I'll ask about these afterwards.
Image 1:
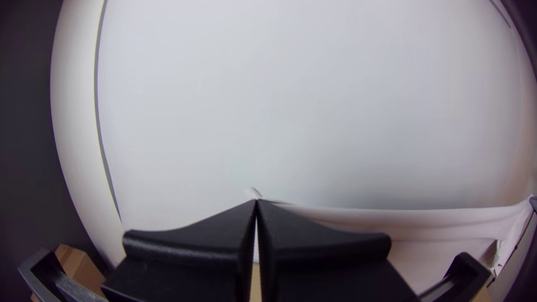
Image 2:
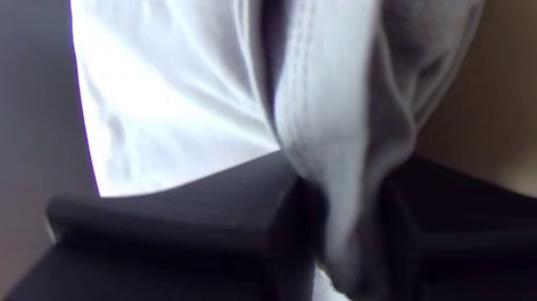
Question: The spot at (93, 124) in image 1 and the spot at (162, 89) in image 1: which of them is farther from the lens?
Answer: the spot at (93, 124) in image 1

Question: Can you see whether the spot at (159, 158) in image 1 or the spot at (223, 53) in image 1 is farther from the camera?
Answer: the spot at (159, 158) in image 1

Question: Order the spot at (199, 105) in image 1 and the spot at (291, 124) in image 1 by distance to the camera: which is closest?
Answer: the spot at (291, 124) in image 1

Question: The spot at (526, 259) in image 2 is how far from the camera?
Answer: approximately 37 millimetres

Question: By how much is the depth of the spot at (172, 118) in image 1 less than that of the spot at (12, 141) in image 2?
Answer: 1134 millimetres

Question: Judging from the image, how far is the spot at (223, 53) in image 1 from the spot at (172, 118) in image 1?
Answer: approximately 128 millimetres

